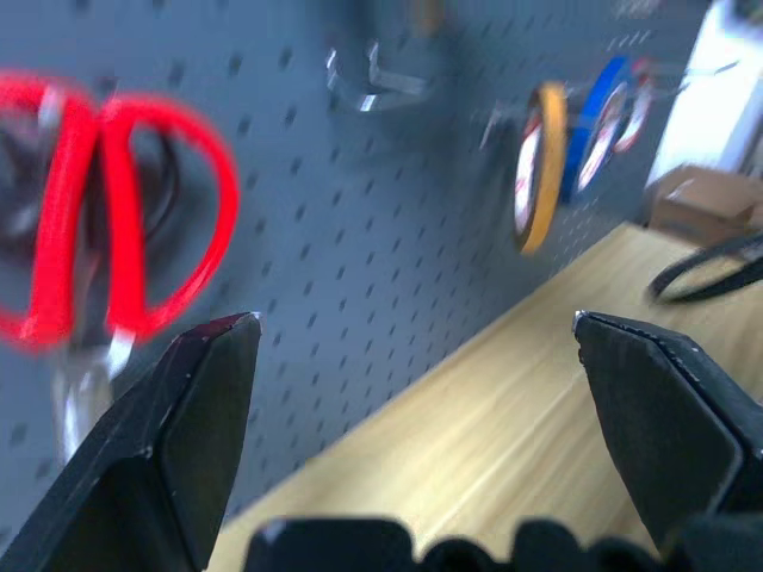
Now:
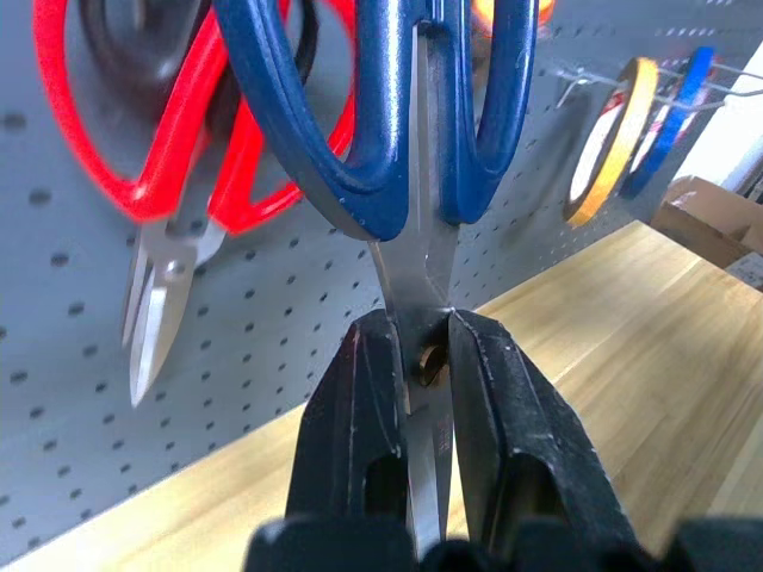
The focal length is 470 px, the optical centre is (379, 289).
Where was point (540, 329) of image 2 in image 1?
[529, 357]
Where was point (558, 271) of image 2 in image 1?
[544, 292]
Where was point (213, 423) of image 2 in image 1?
hidden
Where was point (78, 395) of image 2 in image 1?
hidden
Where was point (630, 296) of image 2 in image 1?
[623, 304]
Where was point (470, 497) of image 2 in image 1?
on the gripper
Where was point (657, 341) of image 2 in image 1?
hidden
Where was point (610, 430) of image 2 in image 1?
hidden
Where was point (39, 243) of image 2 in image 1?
out of view
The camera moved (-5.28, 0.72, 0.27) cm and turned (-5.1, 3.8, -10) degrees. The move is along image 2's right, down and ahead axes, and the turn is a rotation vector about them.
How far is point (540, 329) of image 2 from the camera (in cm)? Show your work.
Match in image 1: (529, 357)
Lens distortion: small
Without the rotation = (529, 357) rotated by (5.1, -3.8, 10) degrees = (484, 336)
Parallax in x = 484 − 540 = -56 px
Pixels from centre = 484 − 379 = 105 px
Depth = (focal length × move right − pixels from centre × move ahead) / parallax = (470 × (-5.28) − 105 × 0.27) / (-56) = (-2481.6 − 28.35) / (-56) = -2509.95 / (-56) = 44.8 cm
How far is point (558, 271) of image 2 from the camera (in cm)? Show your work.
Match in image 1: (544, 292)
Lens distortion: small
Without the rotation = (544, 292) rotated by (5.1, -3.8, 10) degrees = (511, 276)
Parallax in x = 511 − 558 = -47 px
Pixels from centre = 511 − 379 = 132 px
Depth = (focal length × move right − pixels from centre × move ahead) / parallax = (470 × (-5.28) − 132 × 0.27) / (-47) = (-2481.6 − 35.64) / (-47) = -2517.24 / (-47) = 53.6 cm
